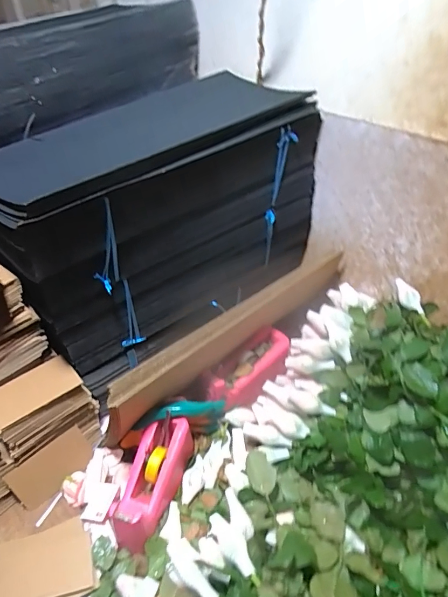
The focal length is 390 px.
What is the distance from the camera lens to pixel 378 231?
0.783m

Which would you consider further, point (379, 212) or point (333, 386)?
point (379, 212)

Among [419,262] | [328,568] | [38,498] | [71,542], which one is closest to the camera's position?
[328,568]

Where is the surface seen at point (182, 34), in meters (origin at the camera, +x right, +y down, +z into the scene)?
(-0.084, -0.487, 0.841)

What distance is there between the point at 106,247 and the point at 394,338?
48.1 centimetres

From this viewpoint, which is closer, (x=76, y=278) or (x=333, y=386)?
(x=76, y=278)

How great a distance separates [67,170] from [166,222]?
23.0 cm

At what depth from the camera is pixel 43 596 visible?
47.6 cm

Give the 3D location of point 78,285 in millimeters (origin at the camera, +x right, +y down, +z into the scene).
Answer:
(-211, -16, 565)

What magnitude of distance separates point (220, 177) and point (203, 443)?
438 mm

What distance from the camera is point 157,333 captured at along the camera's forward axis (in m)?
0.727

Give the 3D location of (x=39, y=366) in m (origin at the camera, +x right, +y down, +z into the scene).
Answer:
(-0.318, 0.119, 0.645)

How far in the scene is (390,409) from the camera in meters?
0.605

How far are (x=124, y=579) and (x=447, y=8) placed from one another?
0.842 meters

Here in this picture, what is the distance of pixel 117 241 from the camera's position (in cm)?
58.3

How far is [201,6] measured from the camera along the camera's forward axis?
91.6 centimetres

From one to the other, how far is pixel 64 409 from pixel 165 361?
0.654 ft

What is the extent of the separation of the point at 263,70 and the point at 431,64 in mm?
301

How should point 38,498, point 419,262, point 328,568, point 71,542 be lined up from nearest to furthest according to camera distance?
point 328,568 → point 71,542 → point 38,498 → point 419,262

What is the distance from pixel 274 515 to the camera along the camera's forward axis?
1.803 ft

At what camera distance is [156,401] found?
2.029 ft

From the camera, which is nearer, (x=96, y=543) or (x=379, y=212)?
(x=96, y=543)

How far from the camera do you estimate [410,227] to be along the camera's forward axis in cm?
73.5
